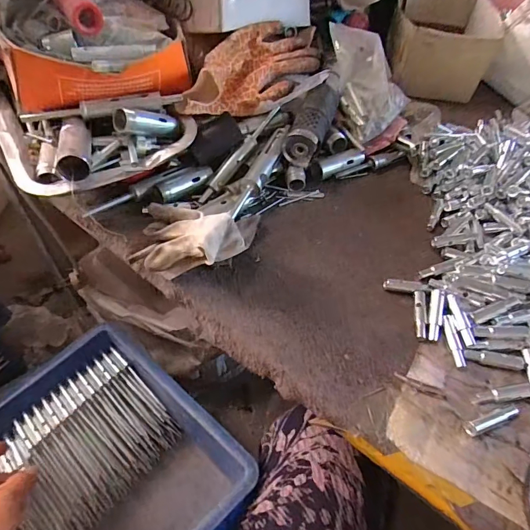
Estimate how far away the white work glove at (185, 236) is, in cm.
38.6
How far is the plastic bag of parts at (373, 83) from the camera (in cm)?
50.6
